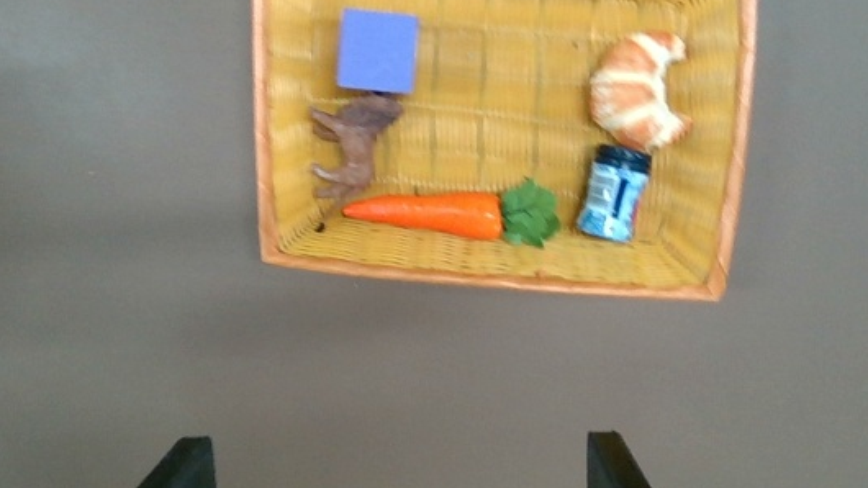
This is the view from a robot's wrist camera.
As far as I can tell, the blue can is 528 millimeters from the camera.
A gripper closing on the blue can needs an opening of about 42 millimeters.
The physical length of the blue can comes to roughly 79 millimeters.
